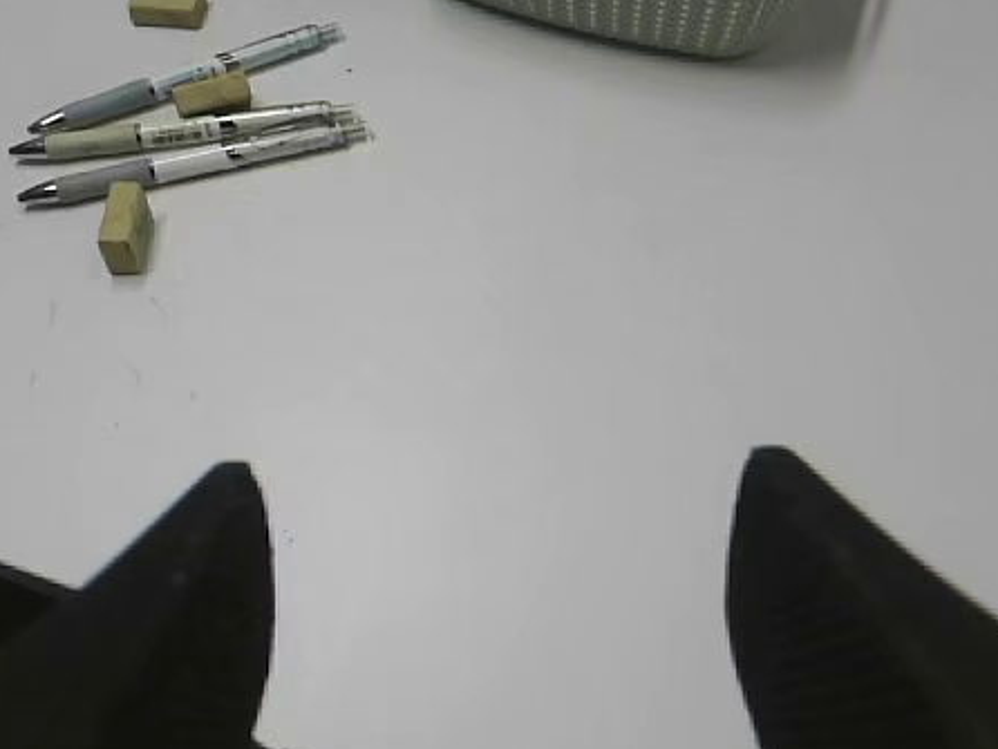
**To bring the tan eraser block at pixel x=126, y=229 to the middle of the view, should the viewport pan right or left?**
left

**Compared with panning right, does panning the camera left carry more or less chance of the tan eraser block at pixel x=126, y=229 blocking the middle of the view?**
more

